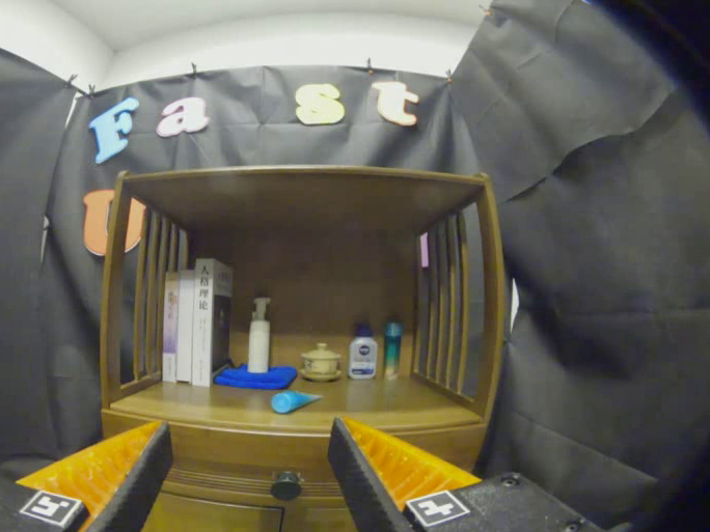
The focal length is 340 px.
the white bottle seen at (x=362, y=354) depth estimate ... 658 millimeters
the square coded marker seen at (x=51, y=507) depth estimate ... 32 millimeters
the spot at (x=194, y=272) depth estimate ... 542 millimeters
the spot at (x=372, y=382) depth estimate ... 619 millimeters
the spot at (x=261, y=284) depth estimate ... 701 millimeters
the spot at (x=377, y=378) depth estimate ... 659 millimeters
